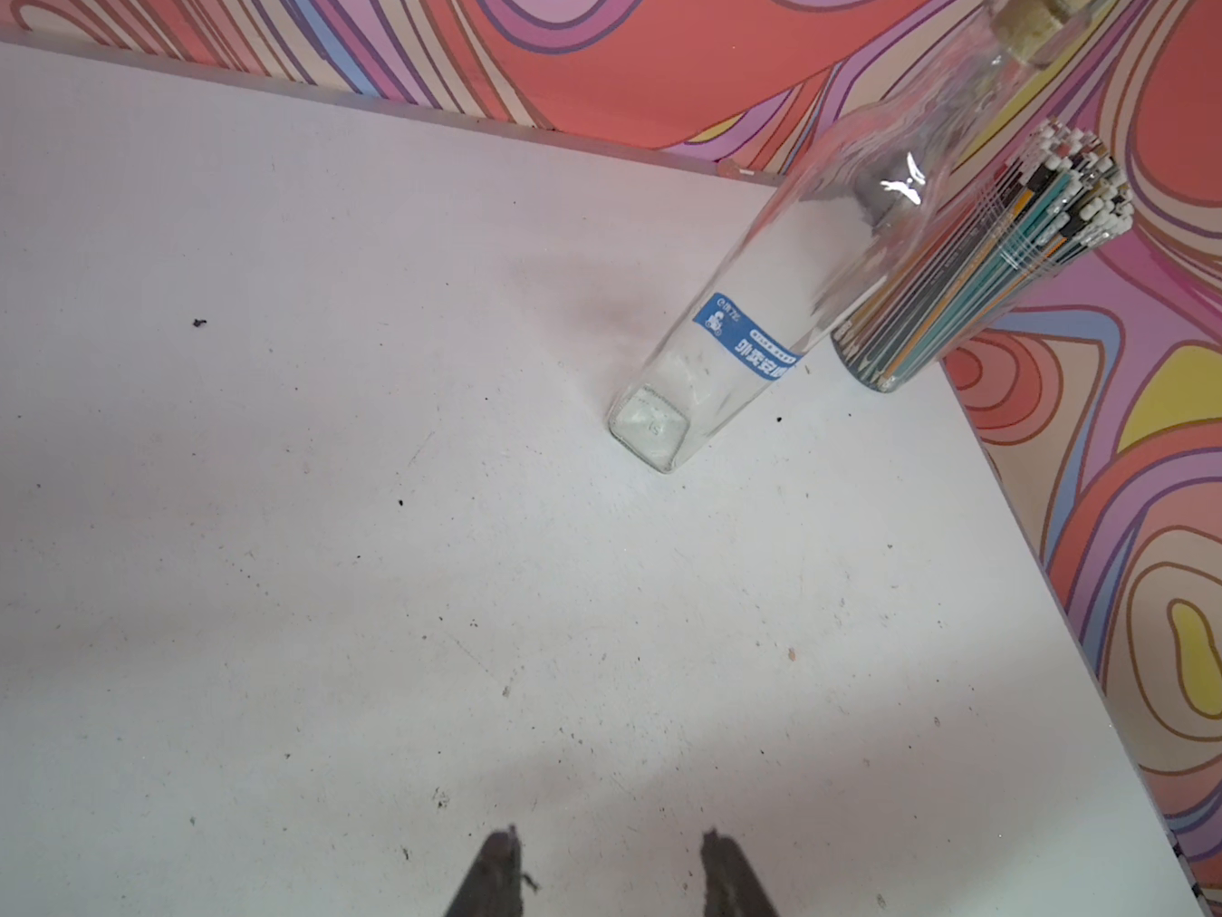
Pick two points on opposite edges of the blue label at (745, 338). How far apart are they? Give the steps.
True size ≈ 4.9 cm
Edges: (704, 305), (786, 371)
Size in pixels = sqrt((786 - 704)^2 + (371 - 305)^2) = 105 px
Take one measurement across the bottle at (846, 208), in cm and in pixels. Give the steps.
True size ≈ 5.8 cm
Edges: (793, 167), (908, 256)
Size in pixels = sqrt((908 - 793)^2 + (256 - 167)^2) = 145 px
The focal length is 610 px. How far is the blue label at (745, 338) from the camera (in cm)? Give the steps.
Depth = focal length * true size / size in pixels = 610 * 4.9 / 105 = 28.5 cm
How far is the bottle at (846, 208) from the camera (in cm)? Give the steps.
Depth = focal length * true size / size in pixels = 610 * 5.8 / 145 = 24.4 cm
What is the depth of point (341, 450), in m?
0.30
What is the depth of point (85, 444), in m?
0.26
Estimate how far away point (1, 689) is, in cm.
21.7
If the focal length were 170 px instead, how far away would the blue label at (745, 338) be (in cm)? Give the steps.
Depth = focal length * true size / size in pixels = 170 * 4.9 / 105 = 7.9 cm
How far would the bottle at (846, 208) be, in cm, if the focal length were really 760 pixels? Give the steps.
Depth = focal length * true size / size in pixels = 760 * 5.8 / 145 = 30.4 cm
